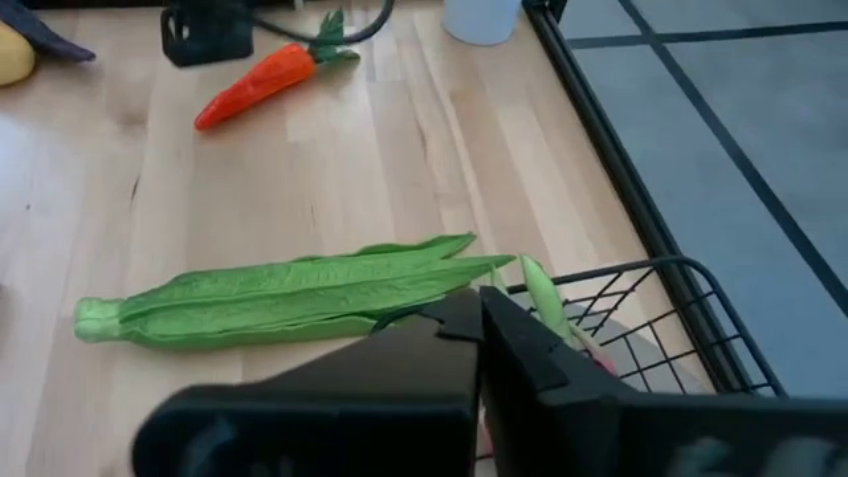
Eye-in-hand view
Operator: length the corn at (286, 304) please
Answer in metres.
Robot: 0.311 metres
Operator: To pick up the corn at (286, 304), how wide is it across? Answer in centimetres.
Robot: 6.4 centimetres
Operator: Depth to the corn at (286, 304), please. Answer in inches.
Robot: 12.7 inches
